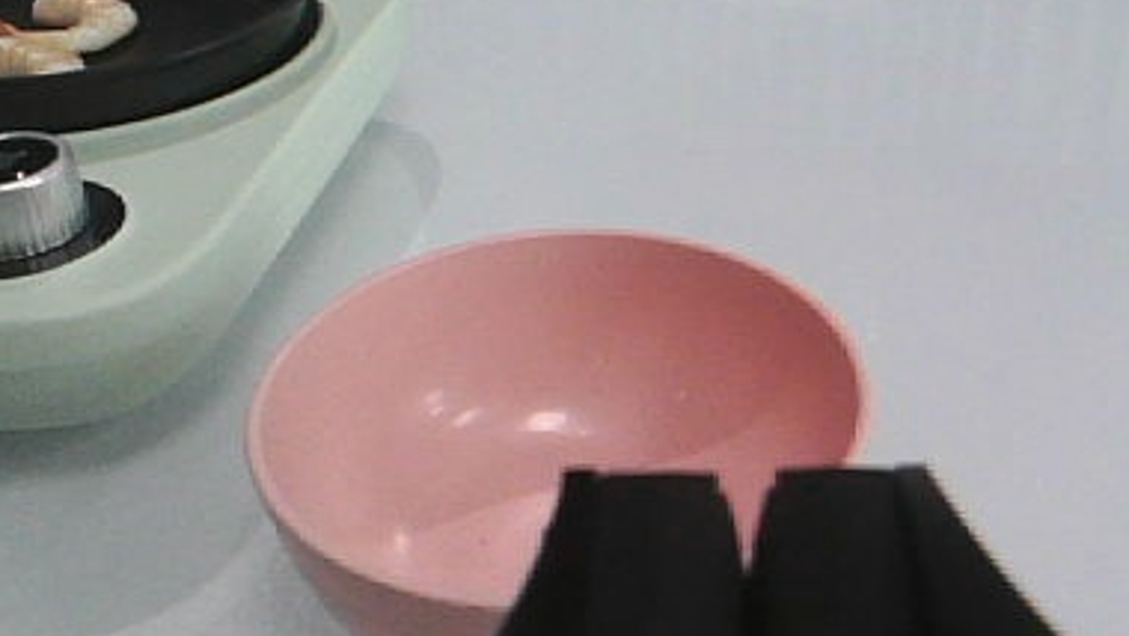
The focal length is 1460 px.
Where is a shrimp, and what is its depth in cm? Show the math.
Pixel: (90, 22)
Opposite edges: (34, 19), (135, 19)
Size in pixels = 135 - 34 = 101 px
Actual size ~ 3.2 cm
Distance = focal length * actual size / size in pixels = 1460 * 3.2 / 101 = 46.3 cm
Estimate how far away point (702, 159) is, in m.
0.55
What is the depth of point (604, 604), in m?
0.09
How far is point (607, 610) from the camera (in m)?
0.09
